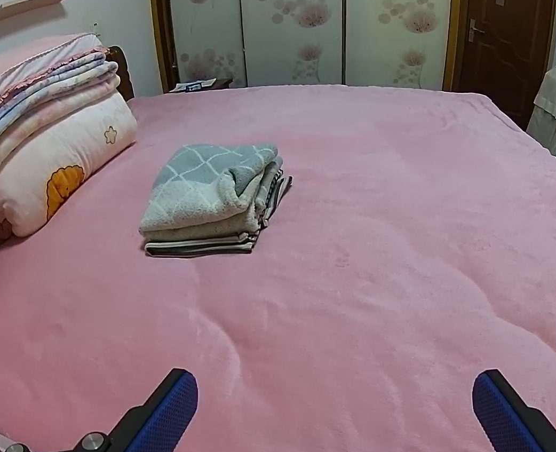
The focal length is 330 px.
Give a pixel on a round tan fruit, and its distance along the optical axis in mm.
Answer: Not in the image.
What distance is there between the surface at x=458, y=88 and the surface at x=456, y=396? No need to be exact.
Answer: 2818 mm.
Please tell me the depth of the pink plush bed at x=387, y=264 as seen from the camera. No need to be exact.
Answer: 468 mm.
